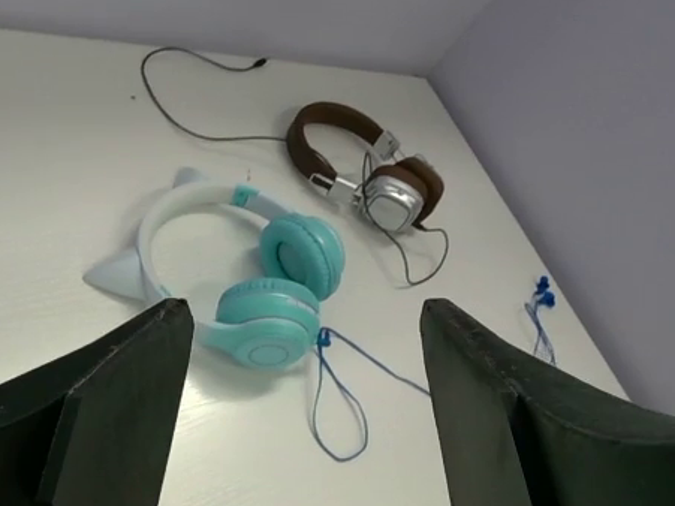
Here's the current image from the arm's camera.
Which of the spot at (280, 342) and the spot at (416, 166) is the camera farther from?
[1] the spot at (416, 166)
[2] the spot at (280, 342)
[1]
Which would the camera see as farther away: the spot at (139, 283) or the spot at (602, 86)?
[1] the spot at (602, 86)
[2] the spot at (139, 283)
[1]
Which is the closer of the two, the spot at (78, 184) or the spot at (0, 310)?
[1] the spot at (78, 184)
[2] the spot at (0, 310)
[2]
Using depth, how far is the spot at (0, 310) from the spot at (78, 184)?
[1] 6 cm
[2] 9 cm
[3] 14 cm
[3]
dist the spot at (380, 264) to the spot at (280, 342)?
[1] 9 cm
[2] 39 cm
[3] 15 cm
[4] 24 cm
[4]
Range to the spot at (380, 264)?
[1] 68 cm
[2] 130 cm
[1]
